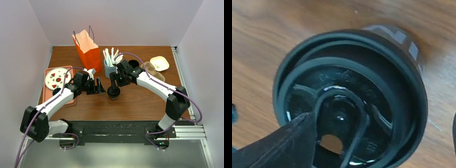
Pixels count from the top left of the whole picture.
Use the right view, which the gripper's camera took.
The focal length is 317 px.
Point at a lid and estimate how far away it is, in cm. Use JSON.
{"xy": [351, 111], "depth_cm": 16.5}
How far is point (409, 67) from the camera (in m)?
0.163
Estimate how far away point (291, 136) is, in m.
0.111
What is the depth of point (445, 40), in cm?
24.6
